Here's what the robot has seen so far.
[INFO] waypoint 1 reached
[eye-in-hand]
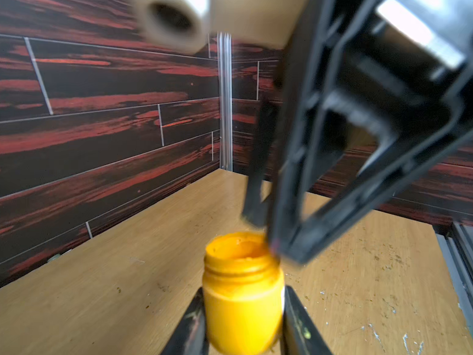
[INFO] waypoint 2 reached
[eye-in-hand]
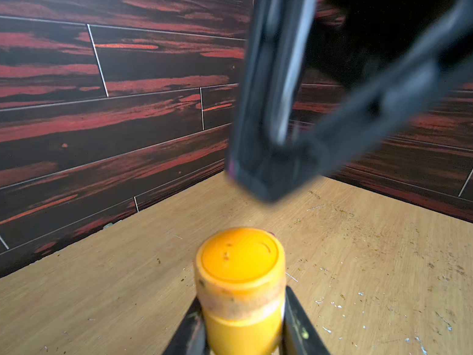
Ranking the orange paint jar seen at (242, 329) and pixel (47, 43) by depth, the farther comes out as pixel (47, 43).
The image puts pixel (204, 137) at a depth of 0.62 m.
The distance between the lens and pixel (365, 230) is 0.45 m.
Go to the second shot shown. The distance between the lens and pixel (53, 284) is 0.35 m.
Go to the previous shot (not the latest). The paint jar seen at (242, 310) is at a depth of 0.07 m.
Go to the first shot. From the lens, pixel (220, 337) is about 0.07 m away.
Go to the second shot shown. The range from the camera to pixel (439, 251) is 0.39 m.
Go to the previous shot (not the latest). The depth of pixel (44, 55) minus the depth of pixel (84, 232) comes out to -0.12 m.
